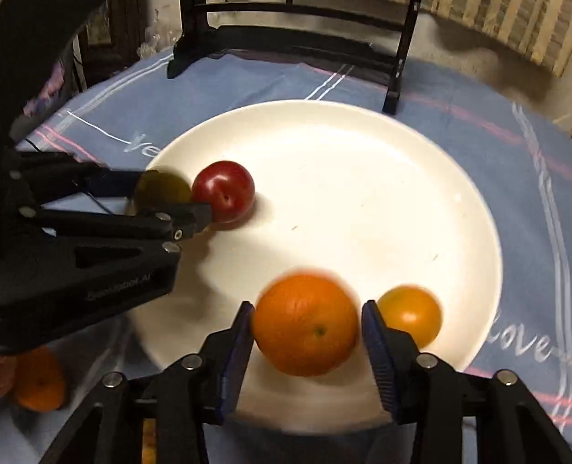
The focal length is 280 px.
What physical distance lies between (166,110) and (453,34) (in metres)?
0.92

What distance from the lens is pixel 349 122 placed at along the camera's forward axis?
23.6 centimetres

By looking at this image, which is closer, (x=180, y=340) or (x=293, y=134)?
(x=180, y=340)

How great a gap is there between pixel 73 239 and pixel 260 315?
0.07 m

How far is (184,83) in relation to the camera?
342 millimetres

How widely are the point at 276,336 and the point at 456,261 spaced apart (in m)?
0.14

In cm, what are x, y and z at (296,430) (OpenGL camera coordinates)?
(0.2, -8.3, -9.6)

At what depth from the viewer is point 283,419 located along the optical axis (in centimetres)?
10.1

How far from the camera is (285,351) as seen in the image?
0.10m

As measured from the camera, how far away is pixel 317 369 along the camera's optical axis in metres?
0.10

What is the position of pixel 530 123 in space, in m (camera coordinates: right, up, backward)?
(0.400, 0.187, -0.307)

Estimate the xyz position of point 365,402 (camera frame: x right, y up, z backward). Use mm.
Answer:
(36, -81, -111)

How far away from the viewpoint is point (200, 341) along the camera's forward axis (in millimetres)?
140

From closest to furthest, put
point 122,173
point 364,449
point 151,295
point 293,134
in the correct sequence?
point 151,295, point 364,449, point 122,173, point 293,134

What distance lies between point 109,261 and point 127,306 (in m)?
0.02

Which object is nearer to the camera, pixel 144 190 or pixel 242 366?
pixel 242 366

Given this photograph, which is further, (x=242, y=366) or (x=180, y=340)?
(x=180, y=340)

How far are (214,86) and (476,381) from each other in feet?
1.25

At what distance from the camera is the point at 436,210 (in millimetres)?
195

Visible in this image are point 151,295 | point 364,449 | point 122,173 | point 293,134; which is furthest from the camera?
point 293,134

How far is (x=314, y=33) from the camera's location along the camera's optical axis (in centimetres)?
32.9

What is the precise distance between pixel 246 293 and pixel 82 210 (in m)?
0.17

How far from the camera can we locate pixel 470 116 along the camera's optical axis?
30.1 cm
